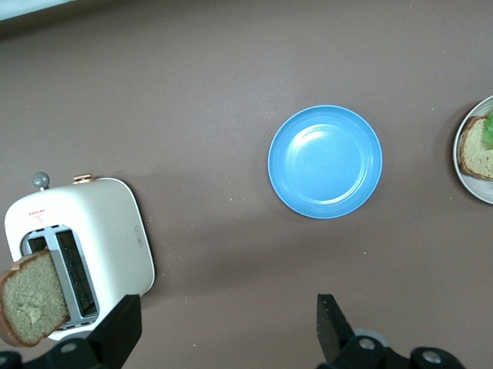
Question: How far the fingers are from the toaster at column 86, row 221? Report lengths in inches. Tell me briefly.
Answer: approx 12.8 inches

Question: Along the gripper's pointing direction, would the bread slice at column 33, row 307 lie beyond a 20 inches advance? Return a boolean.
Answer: false

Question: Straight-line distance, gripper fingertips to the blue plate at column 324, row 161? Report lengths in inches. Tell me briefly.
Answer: The blue plate at column 324, row 161 is 16.2 inches away.

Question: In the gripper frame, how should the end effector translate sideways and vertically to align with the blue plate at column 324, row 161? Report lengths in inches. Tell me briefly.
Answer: Go 5.7 inches to the right and 3.0 inches up.

